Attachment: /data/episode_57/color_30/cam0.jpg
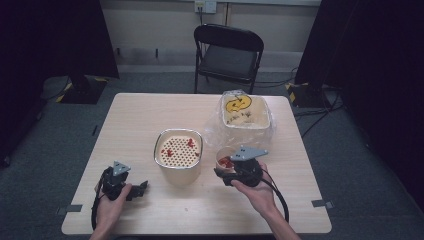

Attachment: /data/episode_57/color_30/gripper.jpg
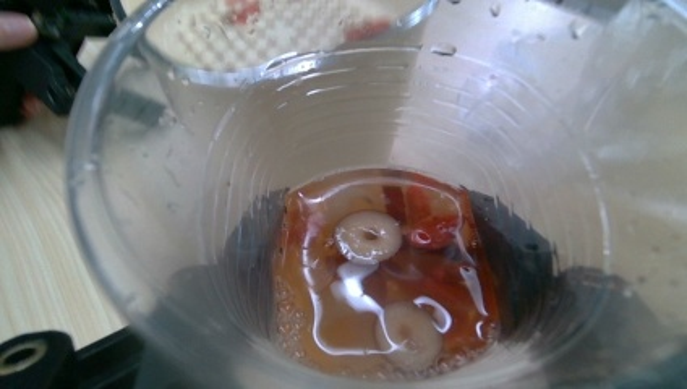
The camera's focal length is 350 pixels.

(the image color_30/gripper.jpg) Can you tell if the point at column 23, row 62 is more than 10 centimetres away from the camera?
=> Yes
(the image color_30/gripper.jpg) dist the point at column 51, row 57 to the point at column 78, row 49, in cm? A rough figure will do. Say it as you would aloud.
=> Three centimetres
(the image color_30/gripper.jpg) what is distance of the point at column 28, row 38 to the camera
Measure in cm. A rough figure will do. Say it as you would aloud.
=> Twenty-three centimetres
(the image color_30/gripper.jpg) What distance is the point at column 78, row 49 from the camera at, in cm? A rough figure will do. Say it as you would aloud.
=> Twenty-seven centimetres
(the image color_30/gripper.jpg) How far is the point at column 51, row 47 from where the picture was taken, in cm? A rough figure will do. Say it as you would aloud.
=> Twenty-five centimetres
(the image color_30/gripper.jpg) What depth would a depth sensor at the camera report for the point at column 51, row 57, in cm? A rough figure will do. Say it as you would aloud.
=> Twenty-four centimetres
